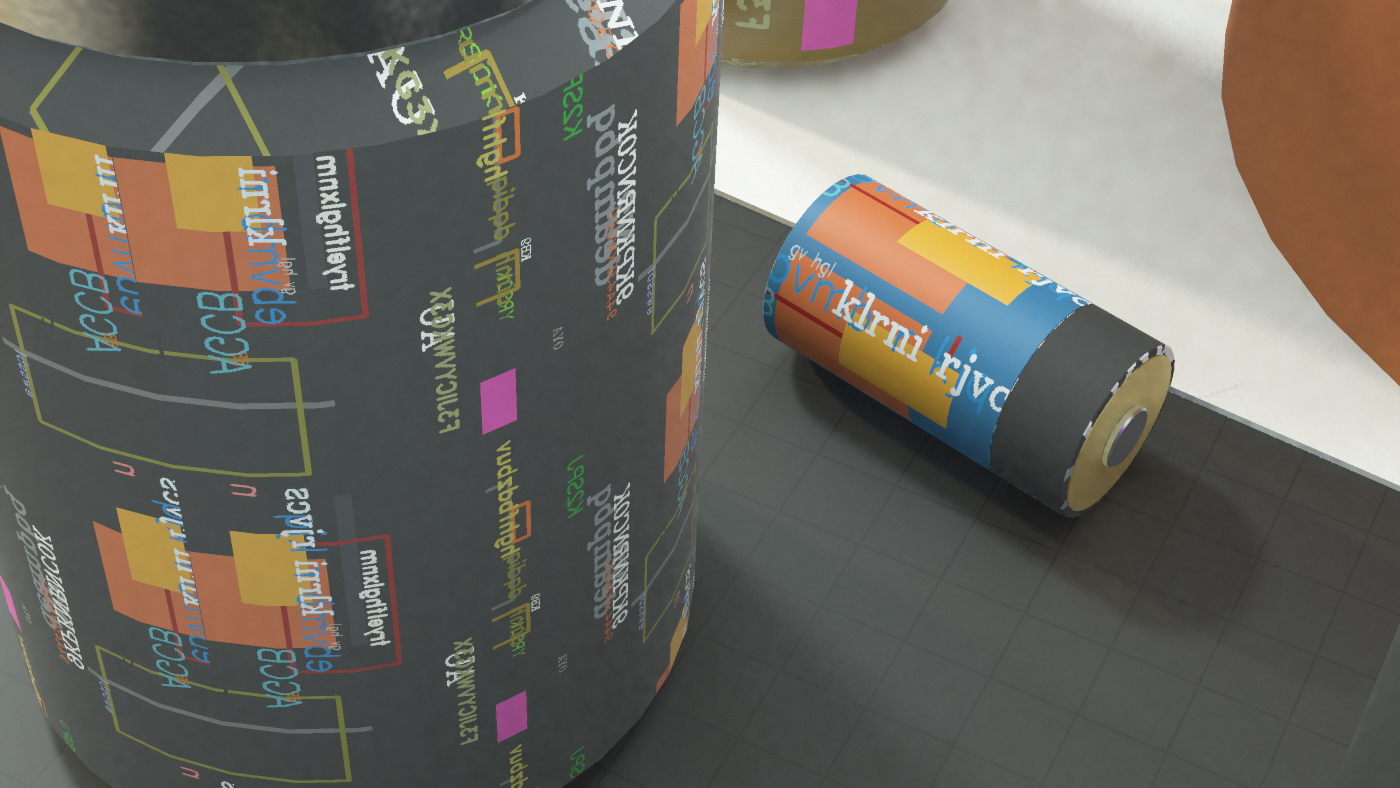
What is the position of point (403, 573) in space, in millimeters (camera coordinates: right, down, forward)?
(-29, 18, 230)

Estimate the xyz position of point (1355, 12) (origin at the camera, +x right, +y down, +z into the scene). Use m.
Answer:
(0.088, -0.051, 0.311)

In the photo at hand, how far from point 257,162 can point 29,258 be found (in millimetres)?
27

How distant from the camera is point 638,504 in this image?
0.816 ft

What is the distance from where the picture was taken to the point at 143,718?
25.2 centimetres

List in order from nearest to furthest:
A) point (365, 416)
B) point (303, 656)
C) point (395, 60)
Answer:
point (395, 60), point (365, 416), point (303, 656)

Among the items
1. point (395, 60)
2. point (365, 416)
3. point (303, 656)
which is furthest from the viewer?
point (303, 656)

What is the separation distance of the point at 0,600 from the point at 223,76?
12.8cm

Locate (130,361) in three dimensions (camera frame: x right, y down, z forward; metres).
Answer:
(-0.051, -0.003, 0.208)

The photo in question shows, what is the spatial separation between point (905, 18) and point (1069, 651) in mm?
118

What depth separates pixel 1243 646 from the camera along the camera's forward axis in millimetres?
297

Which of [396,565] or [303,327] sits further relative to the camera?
[396,565]

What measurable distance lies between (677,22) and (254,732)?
9.2cm

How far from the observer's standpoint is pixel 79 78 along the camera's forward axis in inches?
7.48

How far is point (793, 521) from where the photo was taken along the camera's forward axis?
0.309 m

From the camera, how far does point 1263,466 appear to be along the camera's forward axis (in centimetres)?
31.8

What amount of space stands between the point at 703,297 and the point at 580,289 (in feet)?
0.110

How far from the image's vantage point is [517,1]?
19.2 centimetres

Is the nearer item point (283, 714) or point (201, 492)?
point (201, 492)

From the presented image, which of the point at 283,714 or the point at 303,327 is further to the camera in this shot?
the point at 283,714

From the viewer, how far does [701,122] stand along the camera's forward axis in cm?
22.5

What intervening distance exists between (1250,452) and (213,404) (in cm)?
16.2

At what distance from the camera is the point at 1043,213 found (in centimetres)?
35.1
